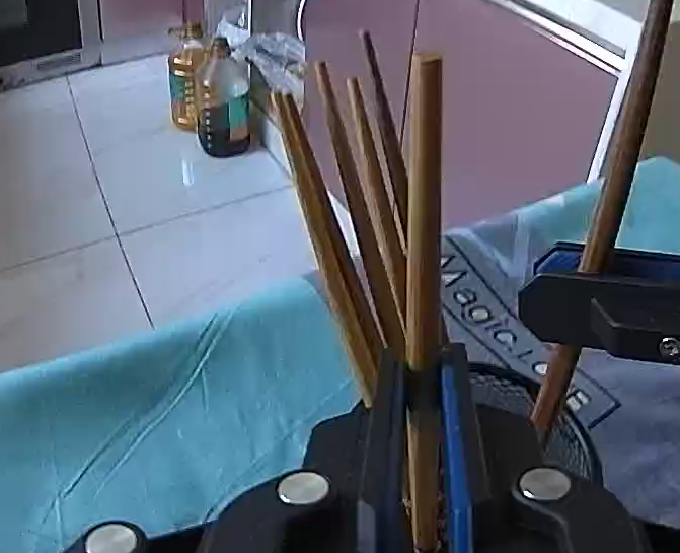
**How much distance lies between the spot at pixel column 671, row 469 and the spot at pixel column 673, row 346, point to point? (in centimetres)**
about 21.9 cm

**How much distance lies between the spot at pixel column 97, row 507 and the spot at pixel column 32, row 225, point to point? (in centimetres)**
about 145.1 cm

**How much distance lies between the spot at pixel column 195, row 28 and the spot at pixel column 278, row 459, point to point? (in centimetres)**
about 166.3 cm

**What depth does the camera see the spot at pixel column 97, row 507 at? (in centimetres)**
about 27.1 cm

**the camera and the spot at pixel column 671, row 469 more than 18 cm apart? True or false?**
true

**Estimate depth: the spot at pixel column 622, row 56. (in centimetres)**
about 62.3 cm

